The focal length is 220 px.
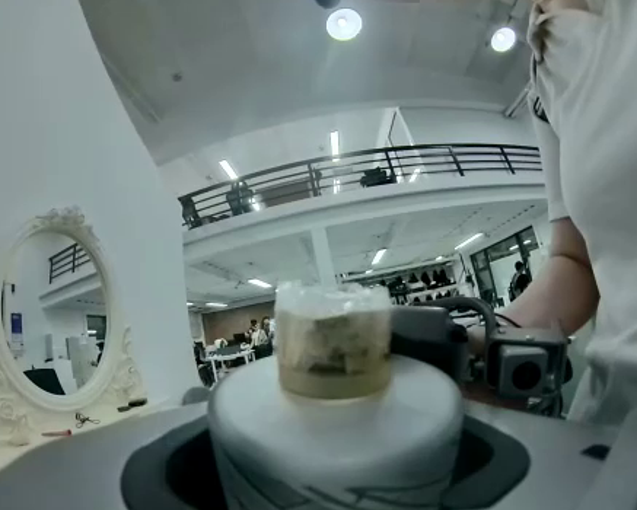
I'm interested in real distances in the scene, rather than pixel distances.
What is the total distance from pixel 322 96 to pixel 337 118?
1.996 ft

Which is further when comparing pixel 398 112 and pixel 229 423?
pixel 398 112

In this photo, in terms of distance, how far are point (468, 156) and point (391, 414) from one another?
4.952 metres

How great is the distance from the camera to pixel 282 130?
14.887 ft

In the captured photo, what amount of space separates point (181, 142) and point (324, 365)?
5.714 metres

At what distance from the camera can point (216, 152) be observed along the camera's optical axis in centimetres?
466.0

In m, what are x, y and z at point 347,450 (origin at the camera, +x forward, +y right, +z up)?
(0.050, 0.008, -0.059)

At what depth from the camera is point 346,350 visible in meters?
0.073

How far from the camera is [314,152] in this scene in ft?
16.437

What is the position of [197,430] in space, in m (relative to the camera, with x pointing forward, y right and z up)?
(0.061, -0.047, -0.065)

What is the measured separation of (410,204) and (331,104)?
2.661 meters

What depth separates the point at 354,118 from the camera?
14.679ft

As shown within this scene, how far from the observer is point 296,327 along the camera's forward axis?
76mm

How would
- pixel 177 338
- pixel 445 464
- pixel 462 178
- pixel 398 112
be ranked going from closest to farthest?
pixel 445 464, pixel 177 338, pixel 462 178, pixel 398 112

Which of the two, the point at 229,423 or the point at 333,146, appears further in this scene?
the point at 333,146

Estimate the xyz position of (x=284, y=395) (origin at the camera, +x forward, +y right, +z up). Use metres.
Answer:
(0.072, -0.013, -0.053)

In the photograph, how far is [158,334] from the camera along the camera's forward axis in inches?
37.07

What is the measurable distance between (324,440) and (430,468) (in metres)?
0.039

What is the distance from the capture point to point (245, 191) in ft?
12.441

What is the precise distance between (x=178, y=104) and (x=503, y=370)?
5.593m

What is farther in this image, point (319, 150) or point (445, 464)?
point (319, 150)

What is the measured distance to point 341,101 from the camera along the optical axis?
13.306ft

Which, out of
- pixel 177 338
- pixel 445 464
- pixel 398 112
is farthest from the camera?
pixel 398 112
